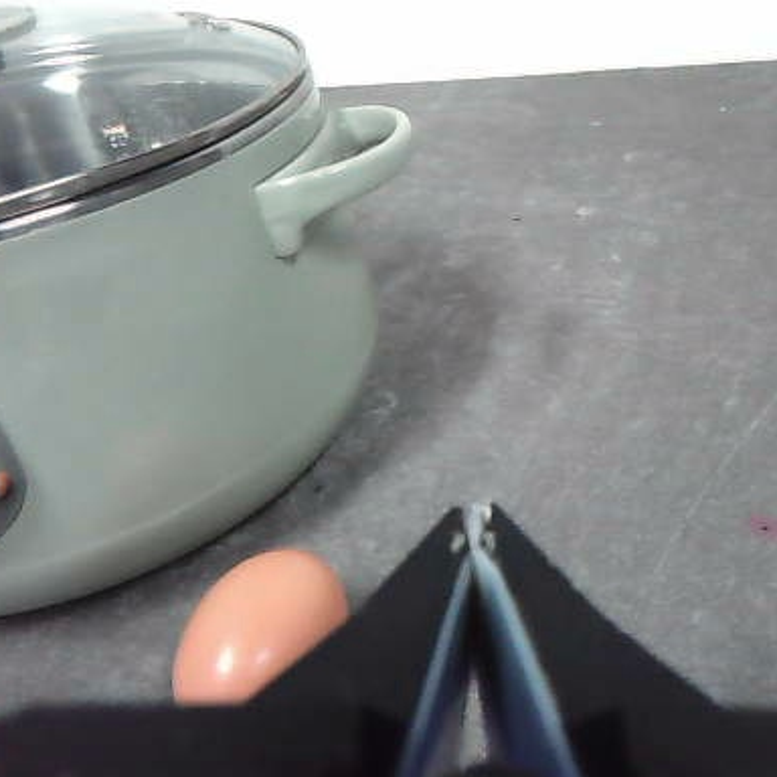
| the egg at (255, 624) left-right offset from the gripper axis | left 2.3 inches |
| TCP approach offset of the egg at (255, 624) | 3.3 inches |
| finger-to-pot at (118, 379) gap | 6.3 inches |
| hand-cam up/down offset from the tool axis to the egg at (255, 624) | down 3.2 inches |
